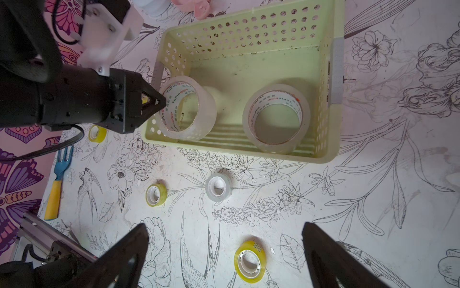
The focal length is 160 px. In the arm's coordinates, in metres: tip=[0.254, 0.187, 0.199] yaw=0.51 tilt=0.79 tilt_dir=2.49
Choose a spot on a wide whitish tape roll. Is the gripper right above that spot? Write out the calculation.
Wide whitish tape roll: pixel (181, 86)
Going straight down, the gripper lands at: (269, 202)
Offset right in the image ≈ -0.123 m
Offset up in the image ≈ 0.174 m
Image right, in the arm's axes = (cos(yaw), sin(yaw)) = (cos(0.51), sin(0.51)) = (0.873, 0.488)
Image up, in the arm's axes = (-sin(yaw), cos(yaw)) = (-0.488, 0.873)
Move = offset right * image right + offset up * image up = -0.123 * (0.873, 0.488) + 0.174 * (-0.488, 0.873) = (-0.192, 0.092) m
New position = tip + move = (0.254, 0.187) + (-0.192, 0.092) = (0.062, 0.279) m
Distance to move = sqrt((-0.192)^2 + 0.092^2) = 0.213 m
Lined up (within 0.02 m)? 0.213 >= 0.02, so no
